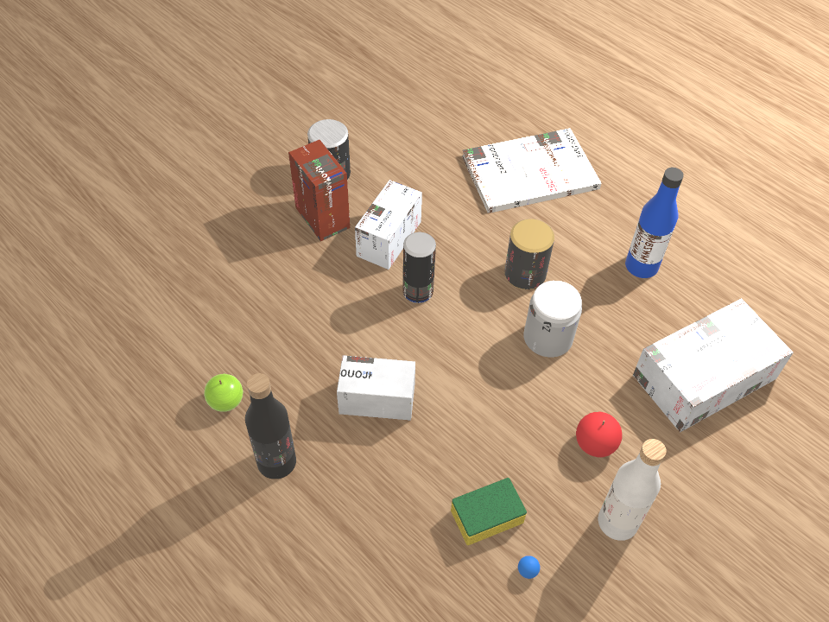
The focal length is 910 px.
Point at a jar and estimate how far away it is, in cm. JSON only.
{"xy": [553, 319], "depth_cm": 142.9}
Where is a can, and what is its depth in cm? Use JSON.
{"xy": [528, 253], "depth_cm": 151.4}
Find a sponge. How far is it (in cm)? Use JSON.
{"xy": [488, 510], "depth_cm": 131.4}
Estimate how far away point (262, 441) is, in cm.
128.3
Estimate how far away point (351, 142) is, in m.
1.802
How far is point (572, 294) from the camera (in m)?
1.454
